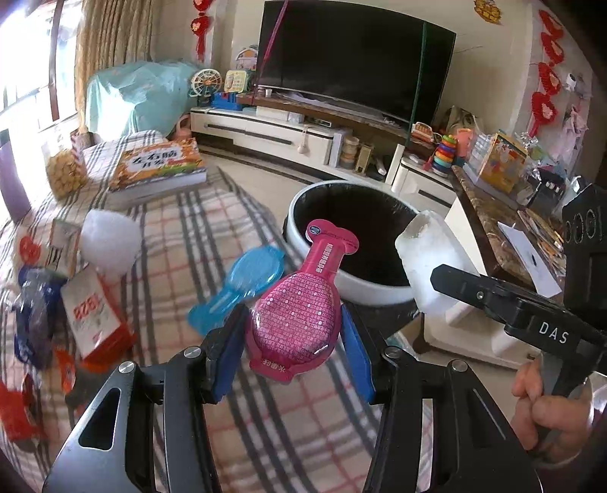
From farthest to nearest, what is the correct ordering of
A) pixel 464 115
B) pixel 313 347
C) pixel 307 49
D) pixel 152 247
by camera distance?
pixel 307 49, pixel 464 115, pixel 152 247, pixel 313 347

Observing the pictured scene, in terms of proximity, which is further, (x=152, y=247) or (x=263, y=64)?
(x=263, y=64)

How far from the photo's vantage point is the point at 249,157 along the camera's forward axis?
152.4cm

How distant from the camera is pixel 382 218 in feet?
1.146

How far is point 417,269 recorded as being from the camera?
0.156m

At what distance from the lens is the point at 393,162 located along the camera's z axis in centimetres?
119.6

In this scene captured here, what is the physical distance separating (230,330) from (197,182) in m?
0.285

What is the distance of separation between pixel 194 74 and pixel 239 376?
204.2 centimetres

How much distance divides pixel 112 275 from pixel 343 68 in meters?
1.502

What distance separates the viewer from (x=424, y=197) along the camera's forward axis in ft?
3.762

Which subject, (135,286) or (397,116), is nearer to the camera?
(135,286)

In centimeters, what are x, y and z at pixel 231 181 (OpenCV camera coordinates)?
(-9.7, -10.9, 35.5)

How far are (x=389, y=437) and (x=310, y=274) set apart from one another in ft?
0.302

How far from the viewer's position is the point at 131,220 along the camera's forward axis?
0.176 metres

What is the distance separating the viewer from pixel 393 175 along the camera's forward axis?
1.233m

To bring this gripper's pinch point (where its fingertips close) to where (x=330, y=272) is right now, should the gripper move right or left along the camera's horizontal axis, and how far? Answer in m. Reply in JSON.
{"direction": "right", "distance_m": 0.022}

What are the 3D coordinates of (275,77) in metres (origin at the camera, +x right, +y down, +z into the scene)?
(-0.108, -1.161, 1.269)

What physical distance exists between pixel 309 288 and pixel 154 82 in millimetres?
2073

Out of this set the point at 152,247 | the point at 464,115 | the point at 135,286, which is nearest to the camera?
the point at 135,286

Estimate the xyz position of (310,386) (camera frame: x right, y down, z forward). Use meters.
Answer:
(0.014, 0.102, 0.153)

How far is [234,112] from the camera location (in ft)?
4.547

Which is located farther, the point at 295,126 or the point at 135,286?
the point at 295,126

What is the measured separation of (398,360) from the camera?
0.071 meters

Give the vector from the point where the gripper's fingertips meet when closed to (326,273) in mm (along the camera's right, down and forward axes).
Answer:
(19, -22, -1)

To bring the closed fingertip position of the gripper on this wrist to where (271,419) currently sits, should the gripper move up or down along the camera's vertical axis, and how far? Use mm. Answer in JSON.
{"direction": "down", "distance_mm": 85}

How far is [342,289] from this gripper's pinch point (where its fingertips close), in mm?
95

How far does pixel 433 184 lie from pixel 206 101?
171.5 cm
